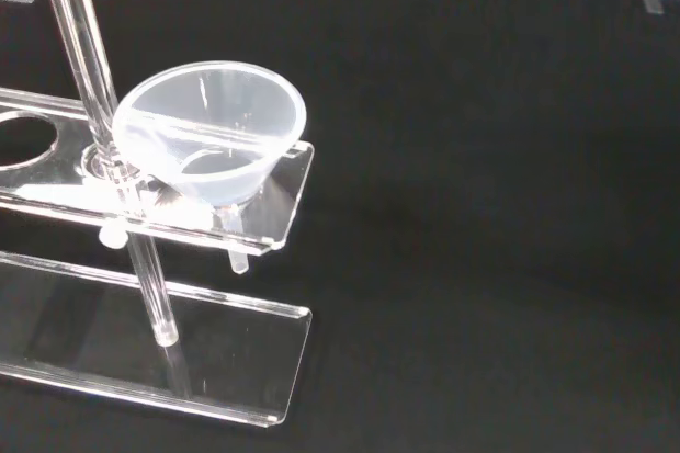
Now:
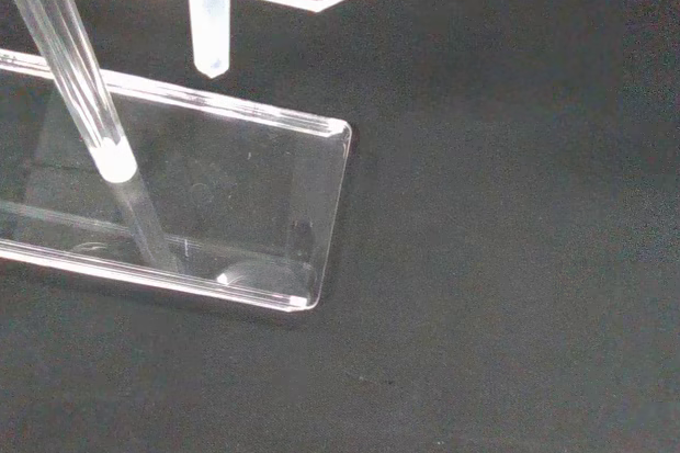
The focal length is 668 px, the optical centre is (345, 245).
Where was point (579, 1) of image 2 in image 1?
[464, 234]
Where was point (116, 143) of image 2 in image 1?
[168, 322]
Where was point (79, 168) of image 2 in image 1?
[144, 338]
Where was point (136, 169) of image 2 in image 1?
[178, 338]
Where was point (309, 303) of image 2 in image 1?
[278, 420]
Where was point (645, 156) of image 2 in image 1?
[504, 330]
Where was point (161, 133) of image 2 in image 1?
[194, 317]
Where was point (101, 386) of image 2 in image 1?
out of view
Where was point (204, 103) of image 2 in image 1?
[222, 299]
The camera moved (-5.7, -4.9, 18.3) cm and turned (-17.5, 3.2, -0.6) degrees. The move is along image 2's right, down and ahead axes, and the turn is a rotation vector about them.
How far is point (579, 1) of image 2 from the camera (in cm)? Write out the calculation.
In image 1: (464, 234)
Lens distortion: small
Corrected for the turn = (464, 234) rotated by (17.5, -3.2, 0.6) degrees = (432, 24)
Disparity in x = 432 - 579 = -147 px
Pixels from centre = 432 - 345 = 87 px
Depth = (focal length * move right - pixels from centre * move ahead) / disparity = (668 * (-5.7) - 87 * 18.3) / (-147) = (-3807.6 - 1592.1) / (-147) = -5399.7 / (-147) = 36.7 cm
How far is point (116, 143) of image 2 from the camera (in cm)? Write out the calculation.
In image 1: (168, 322)
Lens distortion: small
Corrected for the turn = (168, 322) rotated by (17.5, -3.2, 0.6) degrees = (125, 113)
Disparity in y = 113 - 143 = -30 px
Pixels from centre = 113 - 245 = -132 px
Depth = (focal length * move down - pixels from centre * move ahead) / disparity = (668 * (-4.9) - (-132) * 18.3) / (-30) = (-3273.2 - (-2415.6)) / (-30) = -857.6 / (-30) = 28.6 cm
